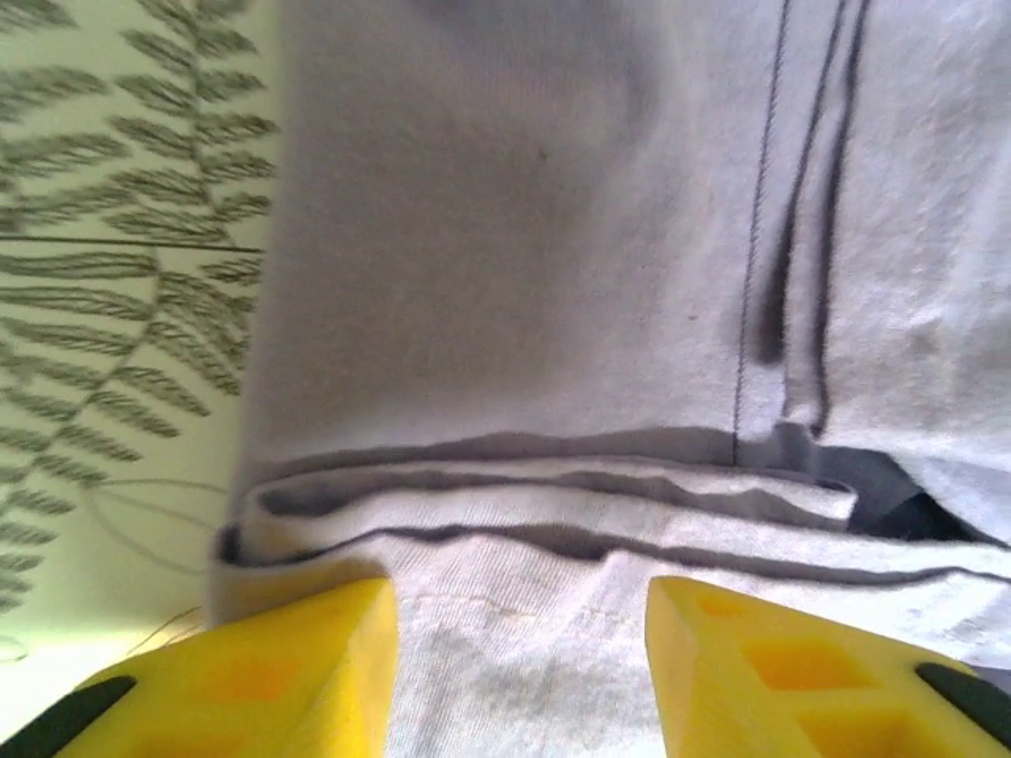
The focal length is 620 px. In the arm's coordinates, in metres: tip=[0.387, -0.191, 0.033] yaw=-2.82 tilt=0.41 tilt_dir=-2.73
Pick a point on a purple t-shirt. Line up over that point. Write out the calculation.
Purple t-shirt: at (522, 316)
Where the gripper would land: (506, 578)
Error right in the image ≈ 0.005 m
Error up in the image ≈ 0.041 m
Image right, in the arm's axes = (cos(yaw), sin(yaw)) = (cos(-2.82), sin(-2.82)) = (-0.949, -0.316)
Image up, in the arm's axes = (-sin(yaw), cos(yaw)) = (0.316, -0.949)
Move = error right · image right + error up · image up = 0.005 · (-0.949, -0.316) + 0.041 · (0.316, -0.949) = (0.008, -0.040) m
Goal = tip + move = (0.387, -0.191) + (0.008, -0.040) = (0.395, -0.231) m
Distance to move = √(0.008² + (-0.040)²) = 0.041 m
Lined up to begin with (within 0.02 m)? 0.041 ≥ 0.02, so no
